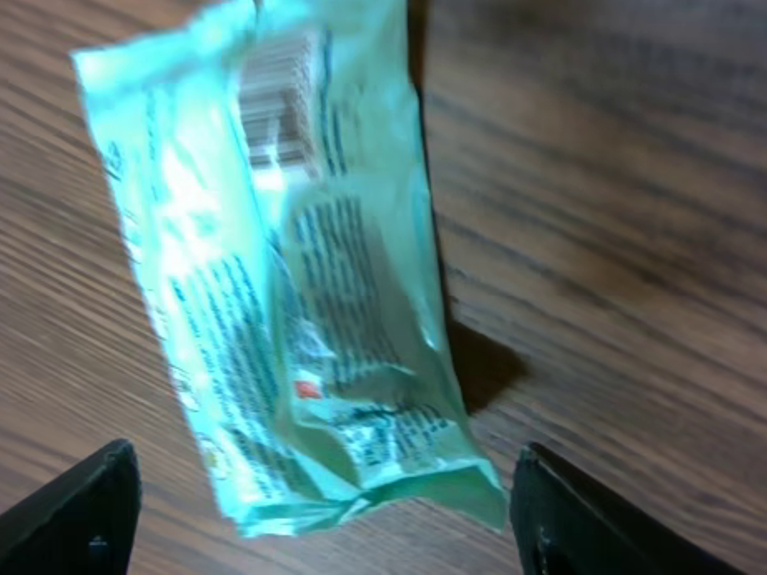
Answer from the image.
Along the tool axis, the green packet near <252, 108> sits beyond the tool tip by 30 mm.
To point right at the green packet near <252, 108>, I need to shift 13 mm to the left and 58 mm up.
